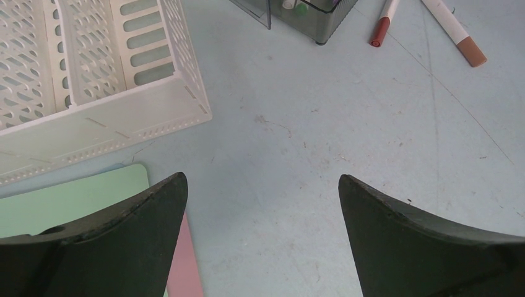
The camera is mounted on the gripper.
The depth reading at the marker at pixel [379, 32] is two hundred seventy-seven millimetres.
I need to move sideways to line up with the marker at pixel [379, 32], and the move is one hundred twenty-four millimetres to the right.
